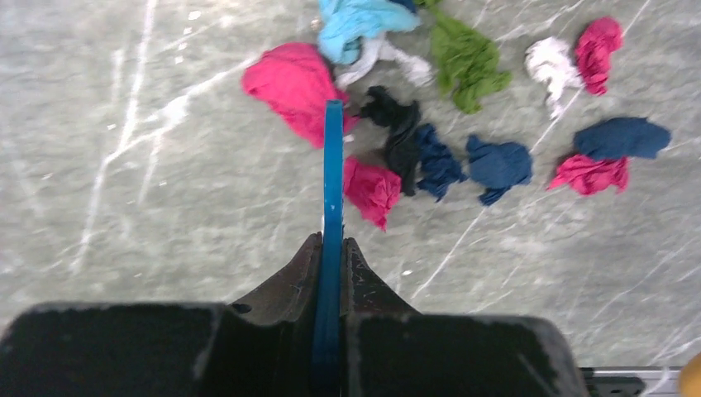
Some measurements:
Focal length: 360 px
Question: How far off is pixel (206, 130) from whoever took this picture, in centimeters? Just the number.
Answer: 25.3

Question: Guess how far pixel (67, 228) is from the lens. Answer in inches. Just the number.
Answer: 10.6

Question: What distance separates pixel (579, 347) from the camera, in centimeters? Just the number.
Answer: 42.5

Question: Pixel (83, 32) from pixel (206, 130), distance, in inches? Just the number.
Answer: 3.5

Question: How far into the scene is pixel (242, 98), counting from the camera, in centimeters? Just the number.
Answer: 24.6

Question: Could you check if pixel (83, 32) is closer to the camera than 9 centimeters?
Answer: No

